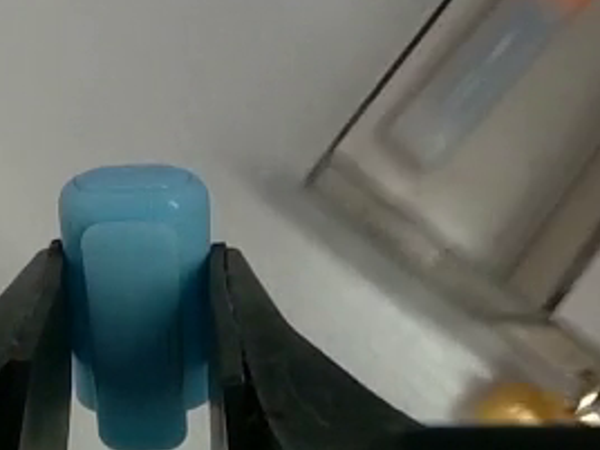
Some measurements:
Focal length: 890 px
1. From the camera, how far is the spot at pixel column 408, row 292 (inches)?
The spot at pixel column 408, row 292 sits about 13.0 in away.
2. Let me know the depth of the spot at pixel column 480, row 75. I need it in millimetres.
It's roughly 328 mm from the lens.
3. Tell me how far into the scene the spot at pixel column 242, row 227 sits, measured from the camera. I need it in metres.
I'd estimate 0.326 m.
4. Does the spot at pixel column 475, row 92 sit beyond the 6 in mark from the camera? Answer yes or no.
yes
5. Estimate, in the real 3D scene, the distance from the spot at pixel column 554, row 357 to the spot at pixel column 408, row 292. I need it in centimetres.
5.6 cm
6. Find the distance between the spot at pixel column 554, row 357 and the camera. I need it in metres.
Approximately 0.297 m.
